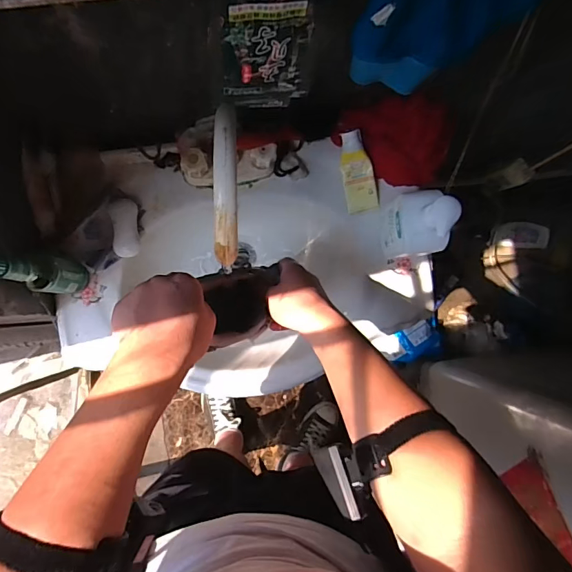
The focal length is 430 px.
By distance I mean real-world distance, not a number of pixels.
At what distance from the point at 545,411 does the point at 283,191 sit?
0.94 m

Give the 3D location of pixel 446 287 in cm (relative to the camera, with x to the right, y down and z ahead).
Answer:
(49.1, 0.7, 136.1)

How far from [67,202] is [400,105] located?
505 millimetres

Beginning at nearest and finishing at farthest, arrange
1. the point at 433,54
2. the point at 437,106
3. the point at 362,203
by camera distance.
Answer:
1. the point at 433,54
2. the point at 437,106
3. the point at 362,203

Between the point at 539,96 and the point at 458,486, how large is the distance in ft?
2.35

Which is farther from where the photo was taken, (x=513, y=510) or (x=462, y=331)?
(x=462, y=331)

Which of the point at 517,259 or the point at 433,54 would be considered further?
the point at 517,259

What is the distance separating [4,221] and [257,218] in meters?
0.39

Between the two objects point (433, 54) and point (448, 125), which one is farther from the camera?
point (448, 125)

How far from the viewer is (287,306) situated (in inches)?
19.31

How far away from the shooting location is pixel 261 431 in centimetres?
138.2

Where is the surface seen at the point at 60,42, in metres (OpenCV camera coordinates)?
(-0.226, -0.243, 0.421)

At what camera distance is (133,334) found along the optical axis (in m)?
0.37

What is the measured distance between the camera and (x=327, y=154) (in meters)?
0.68

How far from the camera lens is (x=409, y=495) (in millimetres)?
351

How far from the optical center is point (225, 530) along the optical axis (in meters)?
0.47

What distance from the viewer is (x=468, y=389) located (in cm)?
114.8

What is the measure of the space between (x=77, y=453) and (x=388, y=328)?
0.50 m

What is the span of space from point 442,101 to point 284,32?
1.180ft

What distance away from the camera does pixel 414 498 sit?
0.35 m

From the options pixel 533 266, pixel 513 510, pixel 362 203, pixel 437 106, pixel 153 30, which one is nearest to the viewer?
pixel 513 510

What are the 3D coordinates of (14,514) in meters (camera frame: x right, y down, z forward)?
(-0.192, 0.162, 0.286)

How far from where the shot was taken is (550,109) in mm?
788
